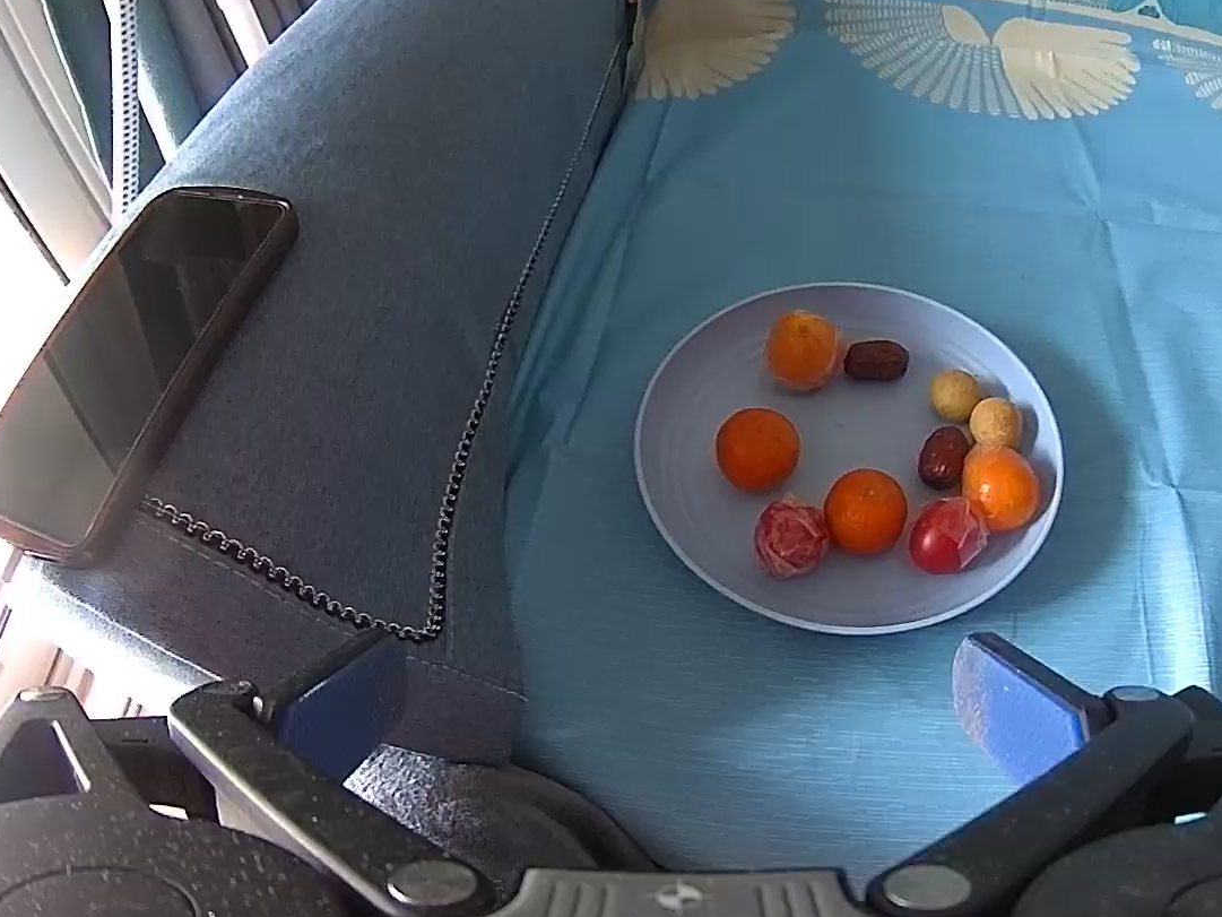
Operator: For my lab report, what is the width of the red tomato near (x=945, y=537)?
Robot: Approx. 3.5 centimeters.
Operator: From this photo, how wide is the pale blue plate near (x=689, y=473)?
Robot: Approx. 19.7 centimeters.
Operator: In the real world, how wide is the red wrapped fruit near (x=790, y=537)?
Robot: Approx. 3.0 centimeters.
Operator: Do you think the blue sofa armrest near (x=395, y=269) or the pale blue plate near (x=689, y=473) is closer to the camera?
Robot: The blue sofa armrest.
Operator: Compare the depth of the red wrapped fruit near (x=790, y=537) and the black phone near (x=129, y=371). Which is farther?
Robot: The red wrapped fruit.
Operator: What distance is the red tomato near (x=945, y=537) from the camera at?
Robot: Approx. 33.8 centimeters.
